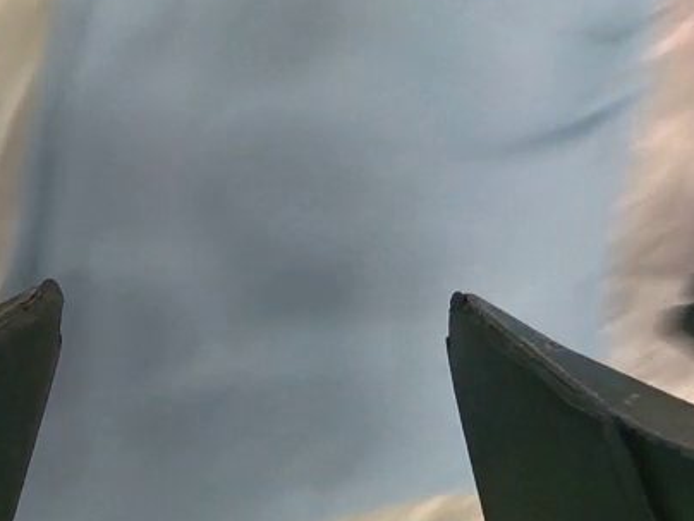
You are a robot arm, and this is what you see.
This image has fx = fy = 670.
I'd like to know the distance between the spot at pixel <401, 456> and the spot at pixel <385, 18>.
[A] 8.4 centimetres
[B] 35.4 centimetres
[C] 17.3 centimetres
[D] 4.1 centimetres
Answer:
[C] 17.3 centimetres
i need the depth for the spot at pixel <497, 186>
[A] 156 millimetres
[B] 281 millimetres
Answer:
[B] 281 millimetres
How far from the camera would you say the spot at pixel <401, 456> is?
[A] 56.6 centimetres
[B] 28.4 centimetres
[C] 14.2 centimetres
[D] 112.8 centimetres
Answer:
[B] 28.4 centimetres
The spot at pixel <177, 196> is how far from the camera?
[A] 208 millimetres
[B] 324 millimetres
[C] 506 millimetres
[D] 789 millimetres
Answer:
[A] 208 millimetres
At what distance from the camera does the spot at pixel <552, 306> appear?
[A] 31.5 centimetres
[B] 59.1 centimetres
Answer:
[A] 31.5 centimetres
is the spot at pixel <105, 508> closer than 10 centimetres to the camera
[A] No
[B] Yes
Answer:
[A] No
